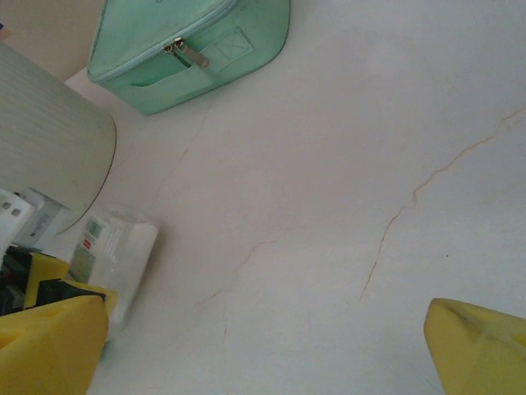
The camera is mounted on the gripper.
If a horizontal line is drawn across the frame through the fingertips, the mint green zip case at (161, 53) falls above it.
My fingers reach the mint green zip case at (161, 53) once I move 0.110 m left, 0.056 m up and 0.303 m forward.
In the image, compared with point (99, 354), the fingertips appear higher.
